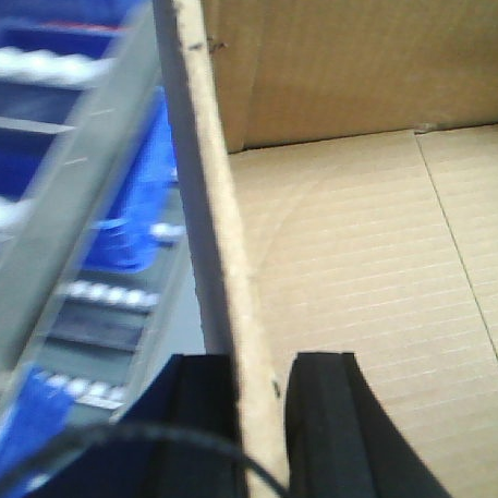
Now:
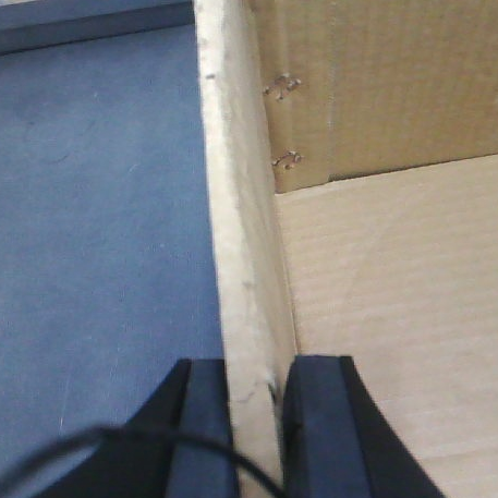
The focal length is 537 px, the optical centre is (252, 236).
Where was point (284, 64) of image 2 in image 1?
[213, 26]
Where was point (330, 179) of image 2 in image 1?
[245, 147]
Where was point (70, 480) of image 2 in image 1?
on the gripper
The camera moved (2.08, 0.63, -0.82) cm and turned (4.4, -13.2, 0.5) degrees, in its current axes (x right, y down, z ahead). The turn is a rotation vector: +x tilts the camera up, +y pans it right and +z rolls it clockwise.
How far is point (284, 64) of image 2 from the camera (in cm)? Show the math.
Match in image 1: (213, 26)
Lens distortion: small
Corrected for the turn = (213, 26) rotated by (-4.4, 13.2, -0.5) degrees = (335, 70)
Shift in x = 335 - 284 = 51 px
Pixels from centre = 335 - 252 = 83 px
Depth = (focal length · move right - pixels from centre · move ahead) / shift = (537 · 2.08 - 83 · (-0.82)) / 51 = (1116.96 - (-68.06)) / 51 = 1185.02 / 51 = 23.2 cm
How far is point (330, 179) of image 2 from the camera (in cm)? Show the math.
Match in image 1: (245, 147)
Lens distortion: small
Corrected for the turn = (245, 147) rotated by (-4.4, 13.2, -0.5) degrees = (369, 187)
Shift in x = 369 - 330 = 39 px
Pixels from centre = 369 - 252 = 117 px
Depth = (focal length · move right - pixels from centre · move ahead) / shift = (537 · 2.08 - 117 · (-0.82)) / 39 = (1116.96 - (-95.94)) / 39 = 1212.9 / 39 = 31.1 cm
